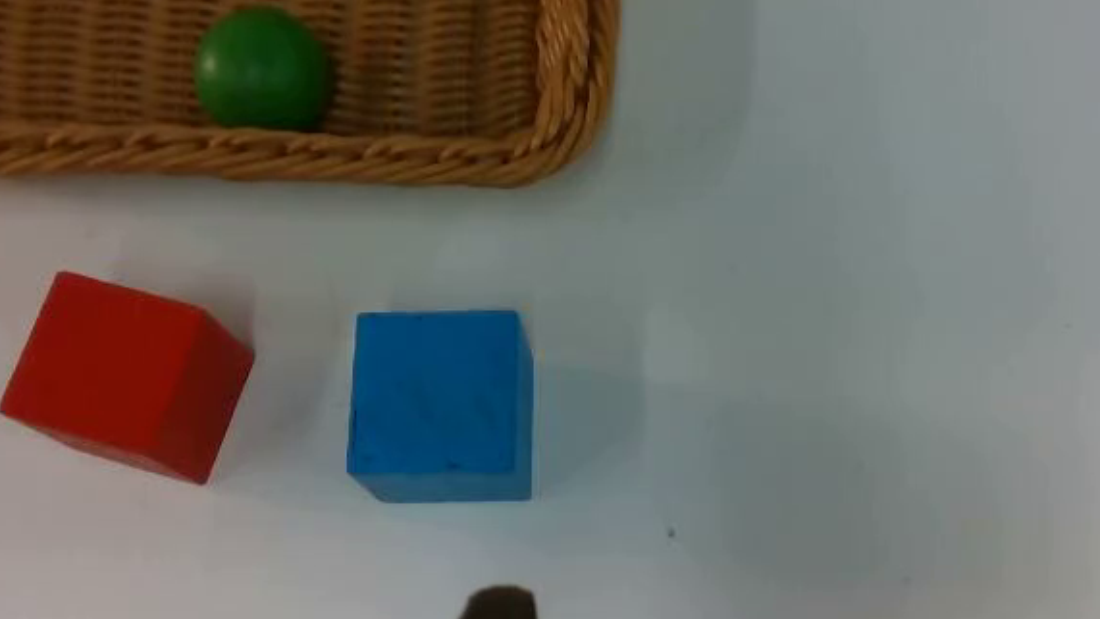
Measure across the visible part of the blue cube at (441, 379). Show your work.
Physical size ~ 6.0 cm
Endpoints: (441, 311), (441, 502)
Apparent size = 502 - 311 = 191 px
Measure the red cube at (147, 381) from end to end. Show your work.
Physical size ~ 6.6 cm
Endpoints: (29, 336), (234, 414)
Apparent size = sqrt((234 - 29)**2 + (414 - 336)**2) = 219 px
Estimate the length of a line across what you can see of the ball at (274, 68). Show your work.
Physical size ~ 4.6 cm
Endpoints: (195, 63), (336, 72)
Apparent size = sqrt((336 - 195)**2 + (72 - 63)**2) = 141 px
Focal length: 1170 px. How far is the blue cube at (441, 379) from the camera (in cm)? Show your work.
Depth = focal length * physical size / apparent size = 1170 * 6.0 / 191 = 36.8 cm
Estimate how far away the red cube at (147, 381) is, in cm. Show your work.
Depth = focal length * physical size / apparent size = 1170 * 6.6 / 219 = 35.3 cm
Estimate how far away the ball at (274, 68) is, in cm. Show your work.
Depth = focal length * physical size / apparent size = 1170 * 4.6 / 141 = 38.2 cm
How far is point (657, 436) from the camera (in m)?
0.387
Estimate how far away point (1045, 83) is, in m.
0.421
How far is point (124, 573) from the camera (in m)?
0.382
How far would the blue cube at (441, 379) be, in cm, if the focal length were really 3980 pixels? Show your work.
Depth = focal length * physical size / apparent size = 3980 * 6.0 / 191 = 125.0 cm
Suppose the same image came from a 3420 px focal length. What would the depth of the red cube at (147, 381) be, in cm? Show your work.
Depth = focal length * physical size / apparent size = 3420 * 6.6 / 219 = 103.1 cm
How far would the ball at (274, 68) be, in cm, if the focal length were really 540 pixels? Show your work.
Depth = focal length * physical size / apparent size = 540 * 4.6 / 141 = 17.6 cm
